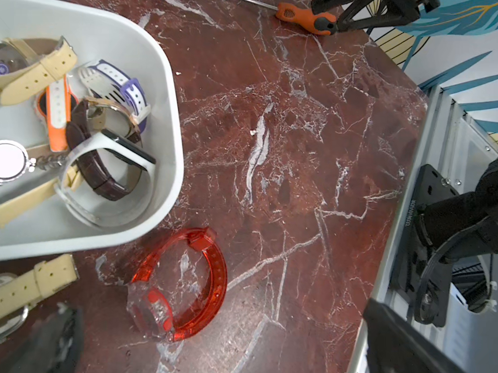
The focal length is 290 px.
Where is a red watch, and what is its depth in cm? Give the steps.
Location: (149, 309)
Endpoints: (153, 251), (210, 322)
Span in pixels = sqrt((210 - 153)^2 + (322 - 251)^2) = 91 px
Real span: about 6.4 cm
Distance from the camera = focal length * real span / span in pixels = 290 * 6.4 / 91 = 20.4 cm
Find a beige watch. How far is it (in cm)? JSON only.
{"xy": [44, 65], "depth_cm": 19.8}
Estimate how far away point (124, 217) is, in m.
0.23
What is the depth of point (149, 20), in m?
0.33
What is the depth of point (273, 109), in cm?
35.3
